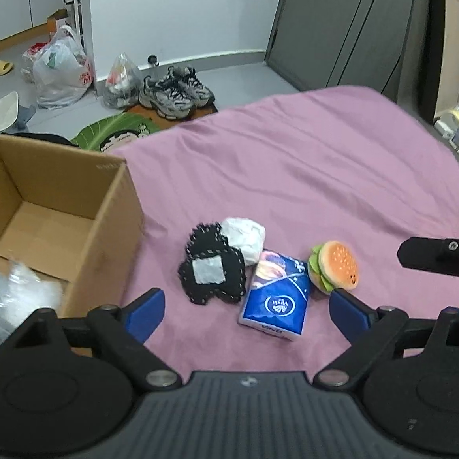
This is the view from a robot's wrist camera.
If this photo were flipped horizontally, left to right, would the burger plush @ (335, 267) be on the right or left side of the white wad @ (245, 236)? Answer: left
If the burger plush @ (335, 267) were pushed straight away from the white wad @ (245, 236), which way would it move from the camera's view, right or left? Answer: right
